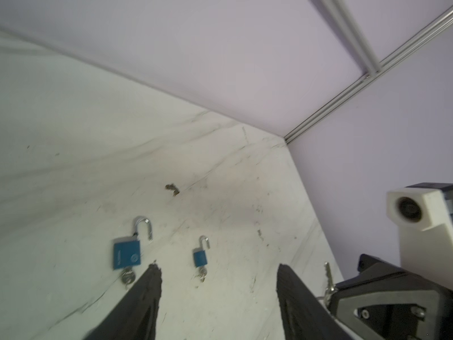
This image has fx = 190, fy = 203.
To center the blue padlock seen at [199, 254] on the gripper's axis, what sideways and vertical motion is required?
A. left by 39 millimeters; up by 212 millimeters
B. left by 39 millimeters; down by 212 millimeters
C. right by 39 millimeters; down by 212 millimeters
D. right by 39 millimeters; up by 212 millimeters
B. left by 39 millimeters; down by 212 millimeters
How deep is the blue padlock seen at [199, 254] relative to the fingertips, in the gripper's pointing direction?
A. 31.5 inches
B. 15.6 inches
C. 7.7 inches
C. 7.7 inches
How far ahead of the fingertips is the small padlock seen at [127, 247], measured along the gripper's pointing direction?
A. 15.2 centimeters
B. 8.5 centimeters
A. 15.2 centimeters
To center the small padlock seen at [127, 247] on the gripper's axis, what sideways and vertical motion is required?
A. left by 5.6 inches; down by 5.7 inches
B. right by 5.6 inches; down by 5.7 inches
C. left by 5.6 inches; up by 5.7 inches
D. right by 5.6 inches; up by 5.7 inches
A. left by 5.6 inches; down by 5.7 inches
